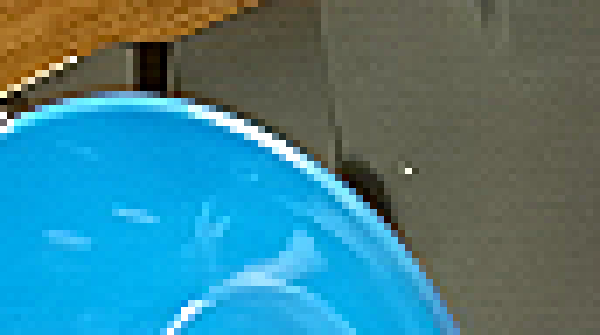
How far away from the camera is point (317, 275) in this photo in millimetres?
163

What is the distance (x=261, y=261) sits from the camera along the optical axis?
17.3 centimetres

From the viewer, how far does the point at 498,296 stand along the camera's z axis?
387 millimetres

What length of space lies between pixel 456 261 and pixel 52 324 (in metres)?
0.29

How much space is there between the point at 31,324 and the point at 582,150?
1.090 ft

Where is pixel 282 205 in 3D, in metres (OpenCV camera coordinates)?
(-0.004, 0.009, 0.153)

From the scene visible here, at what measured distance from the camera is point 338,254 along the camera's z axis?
0.15 m

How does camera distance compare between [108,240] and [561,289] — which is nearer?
[108,240]

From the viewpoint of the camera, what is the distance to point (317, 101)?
54.0 cm

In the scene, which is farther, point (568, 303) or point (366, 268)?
point (568, 303)

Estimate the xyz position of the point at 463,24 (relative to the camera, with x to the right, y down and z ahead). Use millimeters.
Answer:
(119, -104, 454)

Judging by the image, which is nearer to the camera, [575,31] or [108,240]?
[108,240]

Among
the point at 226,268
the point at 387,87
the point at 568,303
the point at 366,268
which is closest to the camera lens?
the point at 366,268

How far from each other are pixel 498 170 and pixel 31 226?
12.45 inches

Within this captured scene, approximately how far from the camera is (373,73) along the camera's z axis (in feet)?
1.58

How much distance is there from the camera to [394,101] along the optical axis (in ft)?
1.53

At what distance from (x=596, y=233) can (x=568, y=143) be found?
0.06 meters

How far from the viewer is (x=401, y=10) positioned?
0.48 metres

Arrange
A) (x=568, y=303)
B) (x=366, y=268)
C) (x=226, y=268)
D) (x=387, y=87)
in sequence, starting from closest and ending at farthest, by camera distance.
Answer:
1. (x=366, y=268)
2. (x=226, y=268)
3. (x=568, y=303)
4. (x=387, y=87)

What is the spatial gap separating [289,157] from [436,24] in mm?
363

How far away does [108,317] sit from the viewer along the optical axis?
0.19m

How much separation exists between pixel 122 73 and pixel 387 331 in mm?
540

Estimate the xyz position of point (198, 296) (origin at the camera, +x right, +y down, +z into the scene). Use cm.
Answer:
(-3.0, 3.9, 19.1)
